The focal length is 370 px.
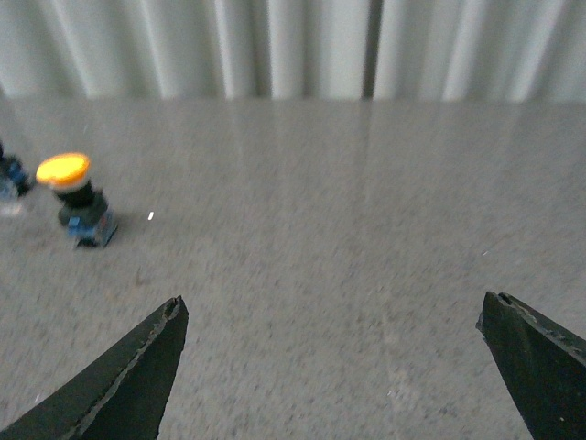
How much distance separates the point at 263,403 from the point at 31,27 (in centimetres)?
72.5

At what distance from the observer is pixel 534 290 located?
0.921 feet

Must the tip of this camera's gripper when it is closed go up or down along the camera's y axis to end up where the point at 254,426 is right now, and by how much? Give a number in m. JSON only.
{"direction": "down", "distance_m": 0.092}

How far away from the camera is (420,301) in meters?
0.273

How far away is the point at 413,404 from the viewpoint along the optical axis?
213 mm

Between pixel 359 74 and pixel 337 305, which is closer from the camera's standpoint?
pixel 337 305

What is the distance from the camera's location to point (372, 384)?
223 millimetres

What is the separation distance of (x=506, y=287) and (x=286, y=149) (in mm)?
295

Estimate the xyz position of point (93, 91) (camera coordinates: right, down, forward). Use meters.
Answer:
(-0.356, -0.237, 0.645)

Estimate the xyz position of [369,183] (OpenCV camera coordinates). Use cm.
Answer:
(8.4, -4.5, 40.2)

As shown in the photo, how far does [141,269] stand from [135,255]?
0.064 feet

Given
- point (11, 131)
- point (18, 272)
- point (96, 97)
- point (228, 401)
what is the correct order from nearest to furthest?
point (228, 401)
point (18, 272)
point (11, 131)
point (96, 97)

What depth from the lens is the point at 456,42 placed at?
1.874 ft

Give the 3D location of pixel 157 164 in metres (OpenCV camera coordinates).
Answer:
(-0.164, -0.073, 0.442)

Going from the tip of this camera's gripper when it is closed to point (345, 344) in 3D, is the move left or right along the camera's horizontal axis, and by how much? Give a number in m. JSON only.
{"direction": "right", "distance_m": 0.027}

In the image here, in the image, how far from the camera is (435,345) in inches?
9.61

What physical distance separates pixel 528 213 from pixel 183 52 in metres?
0.571

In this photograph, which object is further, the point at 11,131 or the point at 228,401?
the point at 11,131

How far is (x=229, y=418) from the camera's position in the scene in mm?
208

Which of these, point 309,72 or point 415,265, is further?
point 309,72

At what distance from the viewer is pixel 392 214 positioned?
356 mm

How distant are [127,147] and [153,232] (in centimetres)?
20.1

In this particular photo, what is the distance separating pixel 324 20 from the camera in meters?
0.578

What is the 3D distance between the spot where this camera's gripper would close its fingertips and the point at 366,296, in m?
0.185

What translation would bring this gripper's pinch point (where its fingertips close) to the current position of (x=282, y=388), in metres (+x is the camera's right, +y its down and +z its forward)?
(-0.015, 0.078, 0.122)

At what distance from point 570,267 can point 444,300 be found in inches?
4.80

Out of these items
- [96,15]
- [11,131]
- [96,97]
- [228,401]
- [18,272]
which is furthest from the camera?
[96,97]
